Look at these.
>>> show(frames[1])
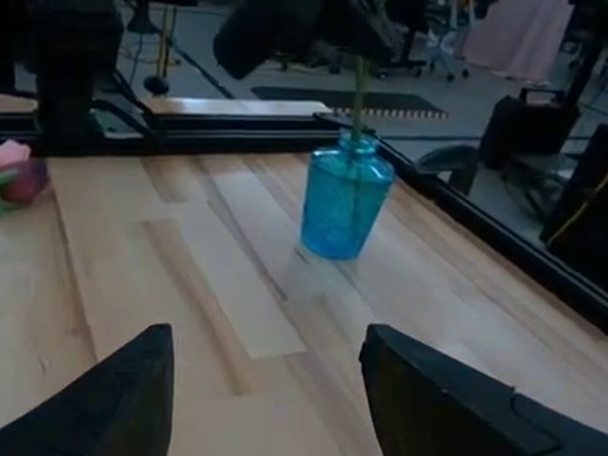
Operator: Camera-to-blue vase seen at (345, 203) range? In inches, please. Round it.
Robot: roughly 17 inches
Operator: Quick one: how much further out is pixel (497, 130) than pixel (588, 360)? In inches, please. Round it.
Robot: roughly 110 inches
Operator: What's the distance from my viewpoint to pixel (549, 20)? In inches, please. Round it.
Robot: roughly 193 inches
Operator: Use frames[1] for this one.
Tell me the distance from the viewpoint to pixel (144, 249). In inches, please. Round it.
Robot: roughly 16 inches
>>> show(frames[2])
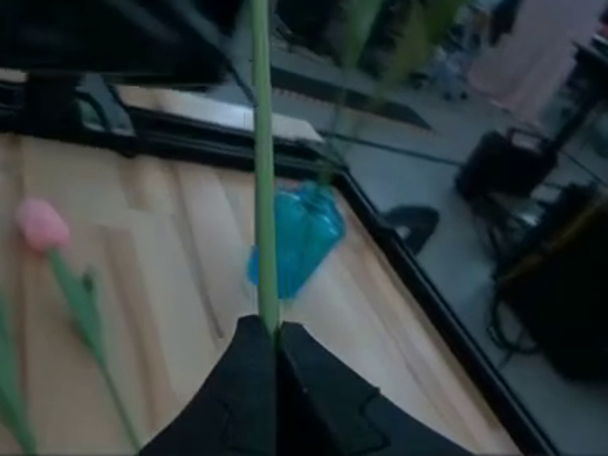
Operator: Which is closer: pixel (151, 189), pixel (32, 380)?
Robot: pixel (32, 380)
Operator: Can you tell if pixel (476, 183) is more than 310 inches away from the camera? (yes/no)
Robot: no
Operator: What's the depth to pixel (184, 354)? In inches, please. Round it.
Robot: roughly 15 inches
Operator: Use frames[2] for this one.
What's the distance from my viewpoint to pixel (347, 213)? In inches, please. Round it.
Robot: roughly 26 inches
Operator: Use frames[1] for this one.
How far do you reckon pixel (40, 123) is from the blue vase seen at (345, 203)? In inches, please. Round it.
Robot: roughly 12 inches
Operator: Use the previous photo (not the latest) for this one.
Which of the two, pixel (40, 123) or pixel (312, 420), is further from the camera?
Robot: pixel (40, 123)
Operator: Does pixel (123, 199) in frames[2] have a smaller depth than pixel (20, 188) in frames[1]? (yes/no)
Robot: no
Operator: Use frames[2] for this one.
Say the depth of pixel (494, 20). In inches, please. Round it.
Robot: roughly 205 inches
